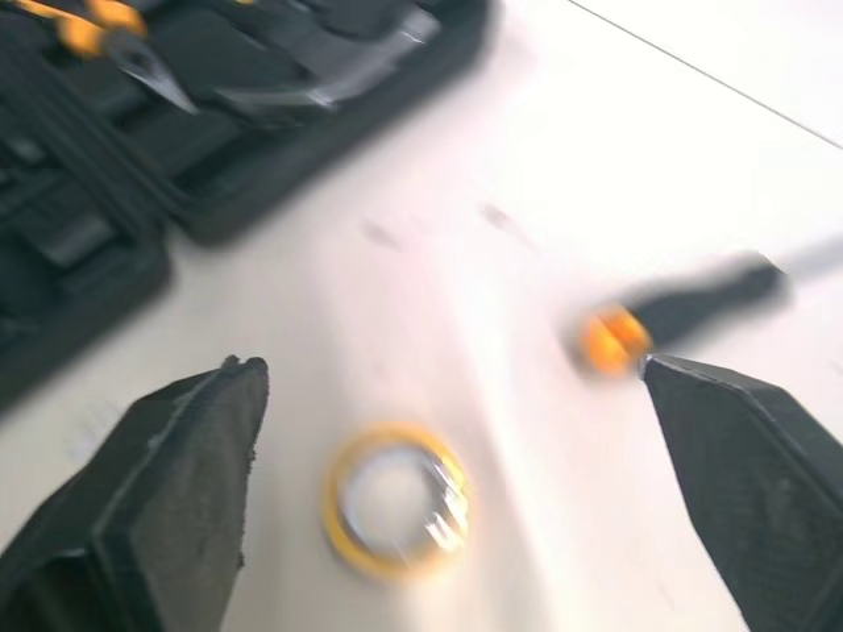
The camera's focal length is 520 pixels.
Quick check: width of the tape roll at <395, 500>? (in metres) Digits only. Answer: 0.047
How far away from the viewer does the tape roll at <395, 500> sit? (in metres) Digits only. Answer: 0.170
